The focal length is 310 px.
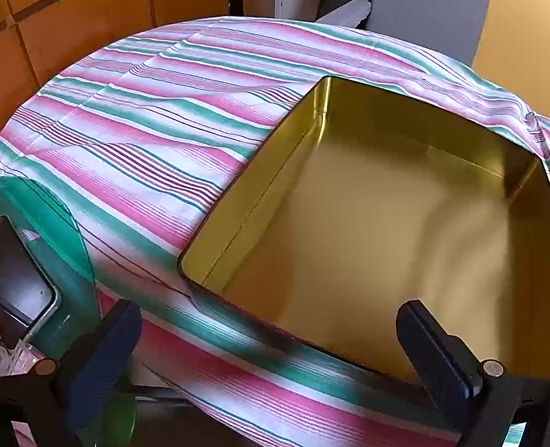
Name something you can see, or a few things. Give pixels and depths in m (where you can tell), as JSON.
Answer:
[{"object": "empty gold tin box", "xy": [369, 222], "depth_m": 0.248}, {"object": "green glass side table", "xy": [40, 212]}]

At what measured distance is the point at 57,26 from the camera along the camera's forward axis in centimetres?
41.0

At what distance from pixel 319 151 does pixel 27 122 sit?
1.465ft

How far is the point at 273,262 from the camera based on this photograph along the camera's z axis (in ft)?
0.738

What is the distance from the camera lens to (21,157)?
0.295 metres

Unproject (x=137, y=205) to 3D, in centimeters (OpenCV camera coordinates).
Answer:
(-12.1, -1.5, 24.9)

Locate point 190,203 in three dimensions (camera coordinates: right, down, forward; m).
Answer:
(-0.072, -0.017, 0.253)

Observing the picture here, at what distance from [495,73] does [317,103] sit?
83.3 cm

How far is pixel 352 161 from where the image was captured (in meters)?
0.291

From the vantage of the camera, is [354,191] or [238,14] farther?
[238,14]

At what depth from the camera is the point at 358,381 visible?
0.166 metres

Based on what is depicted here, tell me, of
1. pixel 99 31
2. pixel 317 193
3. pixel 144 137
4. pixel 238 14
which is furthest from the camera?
pixel 238 14

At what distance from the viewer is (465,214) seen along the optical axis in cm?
25.5

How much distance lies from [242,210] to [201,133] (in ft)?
0.426

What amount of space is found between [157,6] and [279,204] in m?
0.759

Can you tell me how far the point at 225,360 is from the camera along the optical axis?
183 mm

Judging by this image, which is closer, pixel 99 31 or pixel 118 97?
pixel 118 97

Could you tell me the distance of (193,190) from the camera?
10.25 inches
